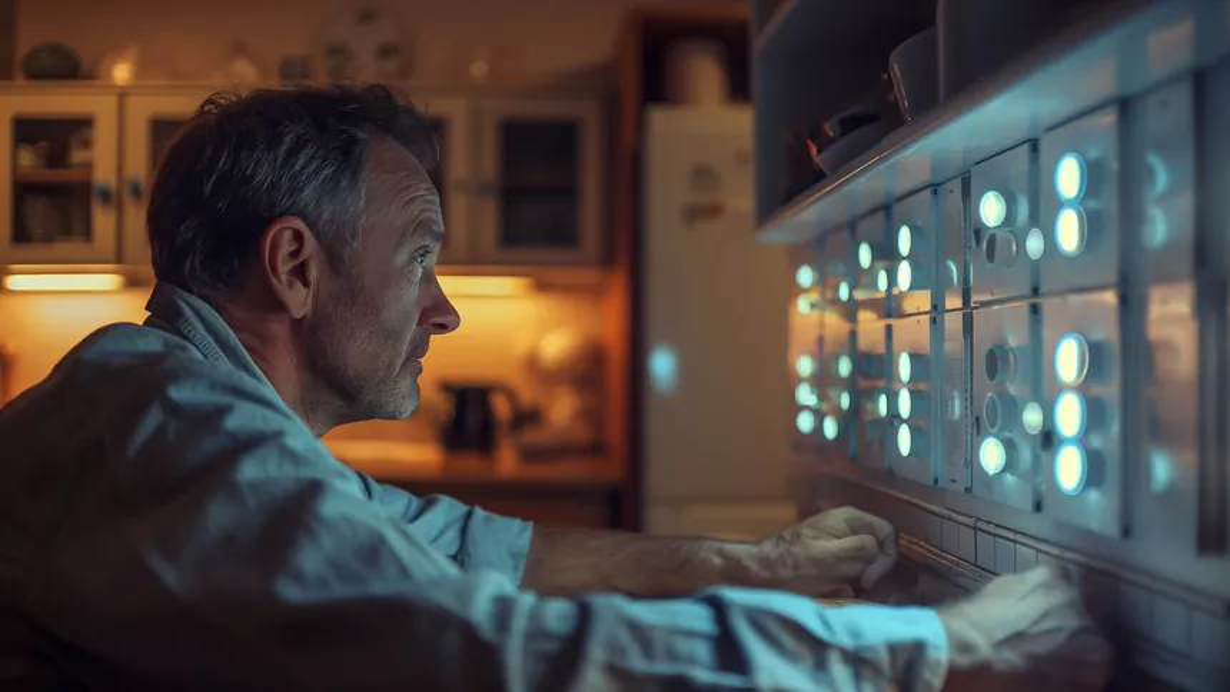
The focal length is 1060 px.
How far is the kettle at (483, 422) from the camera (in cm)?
273.4
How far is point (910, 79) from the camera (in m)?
0.758
